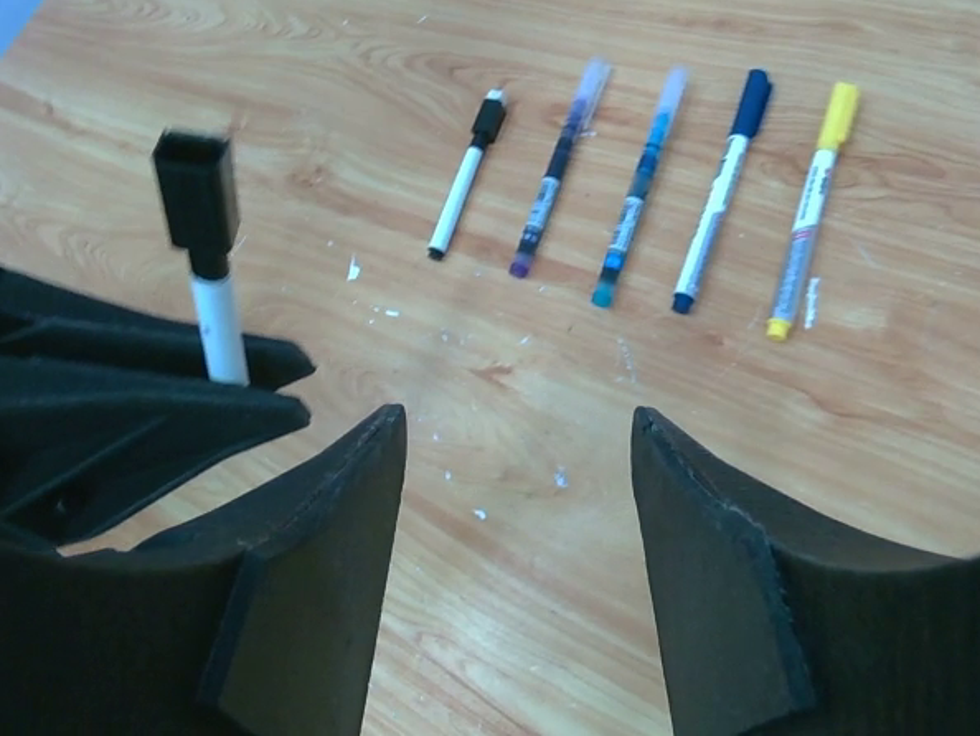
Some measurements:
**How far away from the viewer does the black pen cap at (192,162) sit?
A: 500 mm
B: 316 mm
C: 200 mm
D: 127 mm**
D

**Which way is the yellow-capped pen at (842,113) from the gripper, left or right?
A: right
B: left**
A

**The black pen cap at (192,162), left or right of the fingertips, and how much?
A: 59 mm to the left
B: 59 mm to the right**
A

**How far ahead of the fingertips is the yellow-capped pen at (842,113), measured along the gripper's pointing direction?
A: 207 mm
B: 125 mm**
A

